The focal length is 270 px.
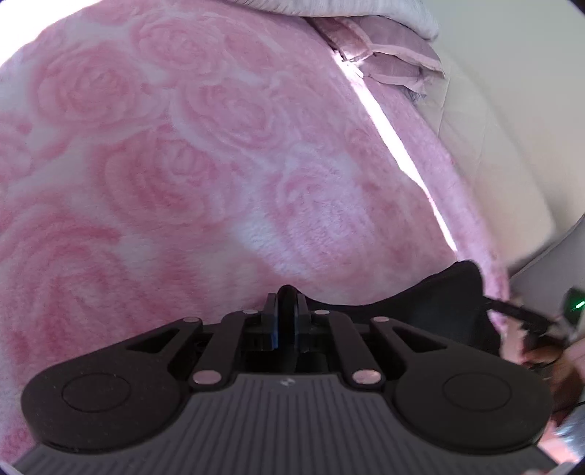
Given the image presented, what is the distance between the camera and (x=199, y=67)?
0.759ft

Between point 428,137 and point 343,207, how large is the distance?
2.100 feet

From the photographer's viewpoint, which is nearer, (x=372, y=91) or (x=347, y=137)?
(x=347, y=137)

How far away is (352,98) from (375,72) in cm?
27.7

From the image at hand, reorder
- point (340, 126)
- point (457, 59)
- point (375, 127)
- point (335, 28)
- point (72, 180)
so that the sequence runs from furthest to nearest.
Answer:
1. point (457, 59)
2. point (335, 28)
3. point (375, 127)
4. point (340, 126)
5. point (72, 180)

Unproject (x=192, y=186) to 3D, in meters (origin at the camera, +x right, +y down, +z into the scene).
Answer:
(-0.062, -0.031, 0.168)

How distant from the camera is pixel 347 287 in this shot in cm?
20.5

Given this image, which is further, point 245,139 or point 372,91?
point 372,91

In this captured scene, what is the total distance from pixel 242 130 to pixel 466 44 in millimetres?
1211

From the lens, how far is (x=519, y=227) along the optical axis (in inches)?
26.27

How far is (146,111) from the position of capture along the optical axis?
171mm

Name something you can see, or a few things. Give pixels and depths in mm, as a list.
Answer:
- black garment (432, 302): 215 mm
- pink rose-patterned blanket (189, 152): 180 mm
- cream wall (505, 146): 673 mm

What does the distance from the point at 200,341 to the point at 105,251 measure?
75mm

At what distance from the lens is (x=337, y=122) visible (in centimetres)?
34.9

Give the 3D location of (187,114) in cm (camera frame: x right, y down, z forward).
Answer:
(-8.0, -9.7, 19.5)

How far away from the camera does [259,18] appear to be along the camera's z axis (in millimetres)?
395

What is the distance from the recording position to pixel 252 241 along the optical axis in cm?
17.6

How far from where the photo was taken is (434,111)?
2.575 feet
